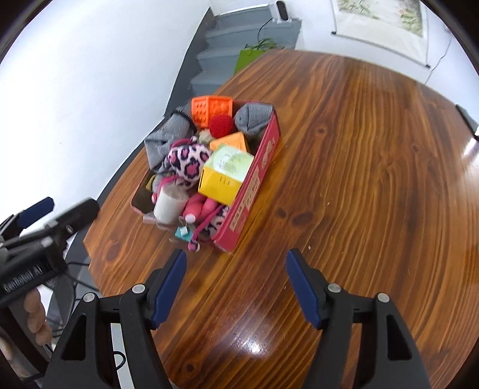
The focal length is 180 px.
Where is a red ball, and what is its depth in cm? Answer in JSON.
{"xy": [221, 124], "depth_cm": 26.1}
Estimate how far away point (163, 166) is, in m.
0.28
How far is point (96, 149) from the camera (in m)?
1.12
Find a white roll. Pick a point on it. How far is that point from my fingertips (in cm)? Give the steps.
Where the fingertips would meet: pixel (237, 254), depth: about 12.9 cm
White roll: pixel (172, 200), depth: about 21.4 cm
Forward = object depth - fingertip depth = 21.4 - 12.9 = 8.5 cm
Right of the fingertips: about -7.8 cm
Down from the fingertips: about -4.0 cm
Total distance = sqrt(forward^2 + right^2 + down^2) = sqrt(8.5^2 + (-7.8)^2 + (-4.0)^2) = 12.2 cm
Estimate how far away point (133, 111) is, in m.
1.24
